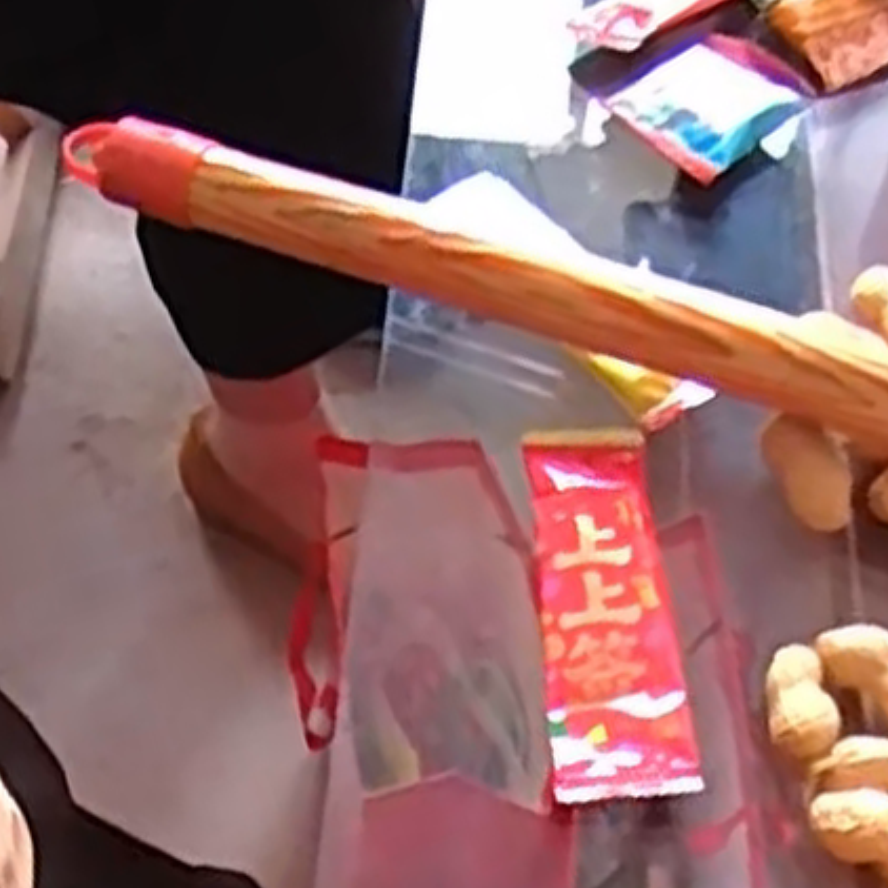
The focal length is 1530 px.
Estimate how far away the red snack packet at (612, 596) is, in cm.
39.3
